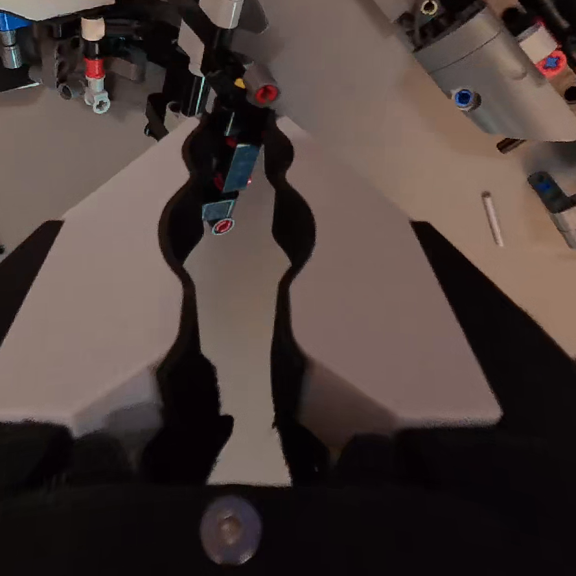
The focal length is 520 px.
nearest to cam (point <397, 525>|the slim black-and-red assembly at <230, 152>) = point <397, 525>
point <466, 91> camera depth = 0.152 metres
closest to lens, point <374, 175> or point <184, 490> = point <184, 490>
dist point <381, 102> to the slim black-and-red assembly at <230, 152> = 0.086 metres
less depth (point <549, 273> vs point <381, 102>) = point <381, 102>
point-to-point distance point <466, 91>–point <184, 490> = 0.138 metres
